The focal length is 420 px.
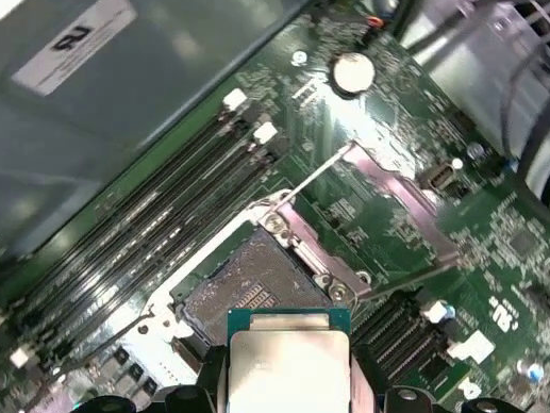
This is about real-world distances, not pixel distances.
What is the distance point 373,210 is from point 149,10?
5.69 inches

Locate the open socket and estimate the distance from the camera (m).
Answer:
[243,295], 0.205 m

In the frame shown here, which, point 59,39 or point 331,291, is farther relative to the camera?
point 331,291

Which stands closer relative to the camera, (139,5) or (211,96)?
(139,5)

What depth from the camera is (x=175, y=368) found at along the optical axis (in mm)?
206

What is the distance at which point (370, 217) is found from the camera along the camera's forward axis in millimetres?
213

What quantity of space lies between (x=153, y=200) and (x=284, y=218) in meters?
0.06

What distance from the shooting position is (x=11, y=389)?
20.1cm

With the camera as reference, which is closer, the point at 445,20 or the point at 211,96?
the point at 211,96

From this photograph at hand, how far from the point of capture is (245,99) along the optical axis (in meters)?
0.19

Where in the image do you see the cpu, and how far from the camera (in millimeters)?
(287, 382), 151 millimeters

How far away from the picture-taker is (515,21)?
22.7 cm

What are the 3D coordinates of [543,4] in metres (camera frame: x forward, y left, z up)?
(0.207, -0.133, 0.100)

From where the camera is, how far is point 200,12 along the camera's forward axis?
0.13 metres

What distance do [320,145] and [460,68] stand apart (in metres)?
0.09

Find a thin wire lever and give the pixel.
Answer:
(327,165)

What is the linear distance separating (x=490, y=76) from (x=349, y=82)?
0.09m

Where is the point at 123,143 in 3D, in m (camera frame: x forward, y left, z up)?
(0.175, 0.064, 0.027)

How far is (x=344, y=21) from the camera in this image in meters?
0.21

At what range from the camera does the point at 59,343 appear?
198 millimetres

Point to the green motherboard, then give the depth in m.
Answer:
[521, 243], 0.219 m
